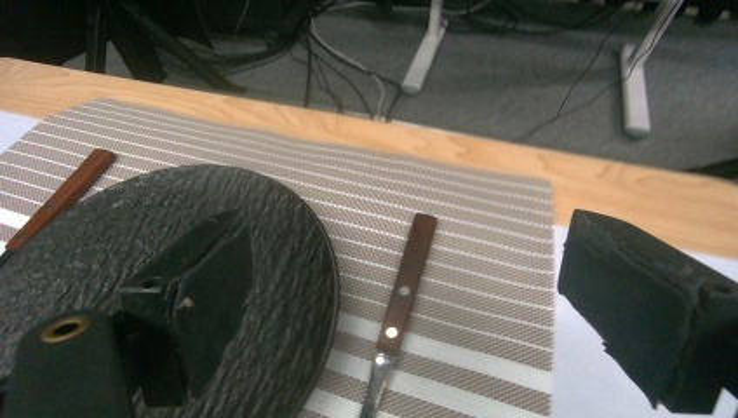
* **closer: pixel (154, 115) or pixel (267, 173):** pixel (267, 173)
* **camera range to pixel (733, 194):** 0.305 meters
* **the fork handle at (404, 288) or pixel (693, 136) farther away:** pixel (693, 136)
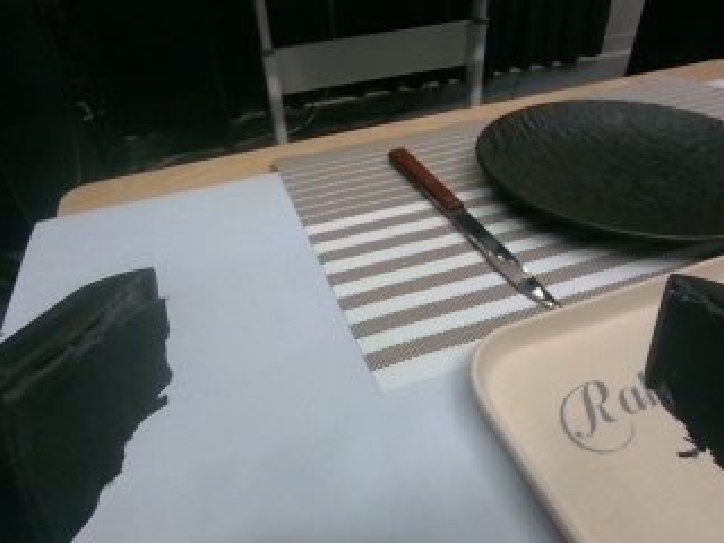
* **closer: pixel (532, 272) or the white sheet at (315, 406):** the white sheet at (315, 406)
* **camera range to pixel (392, 91):** 2.245 meters
* **pixel (507, 238) or the tray at (559, 363) farther away:** pixel (507, 238)
